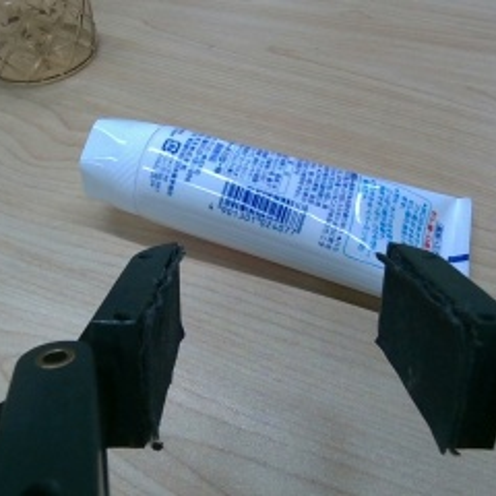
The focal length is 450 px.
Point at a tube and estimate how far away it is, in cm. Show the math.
Pixel: (271, 197)
Opposite edges: (79, 162), (470, 259)
Size in pixels = sqrt((470 - 79)^2 + (259 - 162)^2) = 403 px
True size ≈ 15.6 cm
Depth = focal length * true size / size in pixels = 450 * 15.6 / 403 = 17.4 cm
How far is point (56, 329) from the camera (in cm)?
17.0
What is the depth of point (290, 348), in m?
0.162
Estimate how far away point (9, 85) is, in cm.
26.3
